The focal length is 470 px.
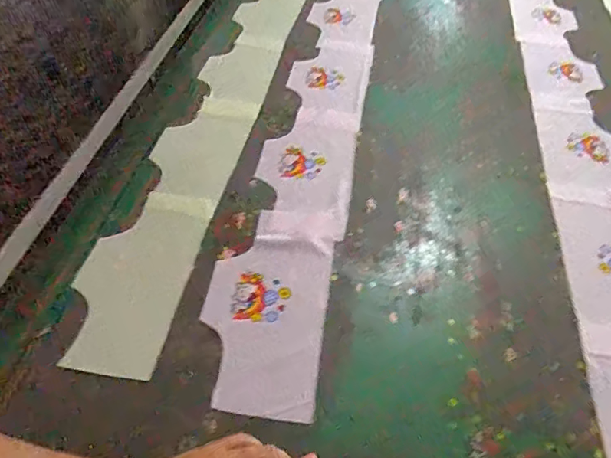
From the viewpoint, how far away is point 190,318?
634 millimetres

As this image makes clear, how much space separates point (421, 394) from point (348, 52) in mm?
805

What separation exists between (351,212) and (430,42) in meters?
0.596

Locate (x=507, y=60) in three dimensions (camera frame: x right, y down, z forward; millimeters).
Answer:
(468, -390, 1098)

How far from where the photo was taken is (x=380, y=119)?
0.939 meters

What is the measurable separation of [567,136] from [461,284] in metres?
0.444

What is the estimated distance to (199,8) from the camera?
1220 millimetres

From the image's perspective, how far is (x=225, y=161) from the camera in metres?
0.982

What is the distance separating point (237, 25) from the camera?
1133 millimetres

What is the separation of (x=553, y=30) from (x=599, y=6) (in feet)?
0.707

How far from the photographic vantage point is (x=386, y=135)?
0.913 metres

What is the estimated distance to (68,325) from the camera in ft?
2.063

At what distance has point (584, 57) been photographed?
1102 mm

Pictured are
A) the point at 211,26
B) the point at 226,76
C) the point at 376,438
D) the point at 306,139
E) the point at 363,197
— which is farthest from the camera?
the point at 211,26

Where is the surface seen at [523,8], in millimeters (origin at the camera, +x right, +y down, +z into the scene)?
(583, -592, 1268)

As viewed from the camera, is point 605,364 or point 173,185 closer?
point 605,364

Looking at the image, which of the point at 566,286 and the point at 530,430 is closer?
the point at 530,430

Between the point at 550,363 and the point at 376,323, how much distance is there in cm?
23.1

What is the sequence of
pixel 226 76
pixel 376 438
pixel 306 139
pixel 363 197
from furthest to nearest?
pixel 226 76 → pixel 306 139 → pixel 363 197 → pixel 376 438

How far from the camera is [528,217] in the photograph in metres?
0.790

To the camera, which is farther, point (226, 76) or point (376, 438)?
point (226, 76)

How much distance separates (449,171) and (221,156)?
0.451 m

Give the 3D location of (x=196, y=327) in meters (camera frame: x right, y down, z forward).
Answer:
(-0.145, 0.131, 0.629)
